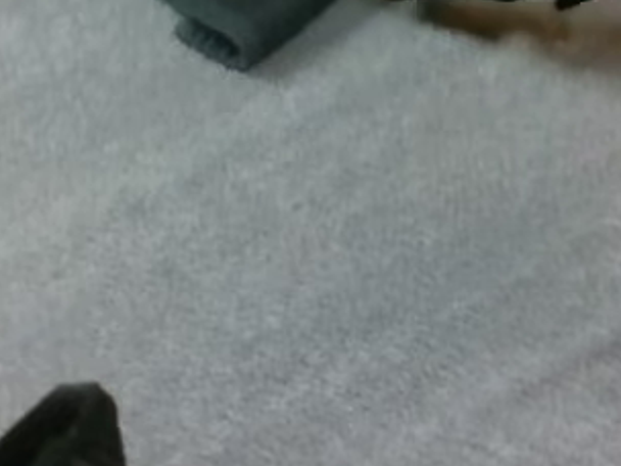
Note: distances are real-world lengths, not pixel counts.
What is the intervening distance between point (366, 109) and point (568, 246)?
110mm

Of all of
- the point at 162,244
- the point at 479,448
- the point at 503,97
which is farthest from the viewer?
the point at 503,97

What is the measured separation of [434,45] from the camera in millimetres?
577

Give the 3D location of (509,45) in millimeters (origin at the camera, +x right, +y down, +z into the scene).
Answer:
(94, -88, 580)

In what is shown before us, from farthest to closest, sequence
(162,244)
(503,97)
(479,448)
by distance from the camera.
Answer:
(503,97), (162,244), (479,448)

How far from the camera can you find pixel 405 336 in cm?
46.8

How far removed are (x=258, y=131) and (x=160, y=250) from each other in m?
0.076

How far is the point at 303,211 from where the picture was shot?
19.96 inches

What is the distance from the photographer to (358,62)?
1.860 ft

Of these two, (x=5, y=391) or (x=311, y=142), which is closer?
(x=5, y=391)

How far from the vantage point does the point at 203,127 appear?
1.758 ft

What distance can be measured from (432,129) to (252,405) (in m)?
0.160

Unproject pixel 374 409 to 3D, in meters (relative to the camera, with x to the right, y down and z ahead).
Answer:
(0.023, 0.063, 0.447)

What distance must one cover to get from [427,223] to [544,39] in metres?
0.134

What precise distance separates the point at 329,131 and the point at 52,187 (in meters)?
0.118

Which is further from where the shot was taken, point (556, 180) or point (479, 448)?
point (556, 180)

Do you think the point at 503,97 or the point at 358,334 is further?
the point at 503,97

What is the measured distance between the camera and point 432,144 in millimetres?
535

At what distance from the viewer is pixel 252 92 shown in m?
0.551

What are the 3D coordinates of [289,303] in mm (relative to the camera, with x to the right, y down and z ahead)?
(-8, 27, 477)

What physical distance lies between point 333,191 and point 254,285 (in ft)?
0.193

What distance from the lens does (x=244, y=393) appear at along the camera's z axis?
1.475 ft

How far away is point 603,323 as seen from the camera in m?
0.475
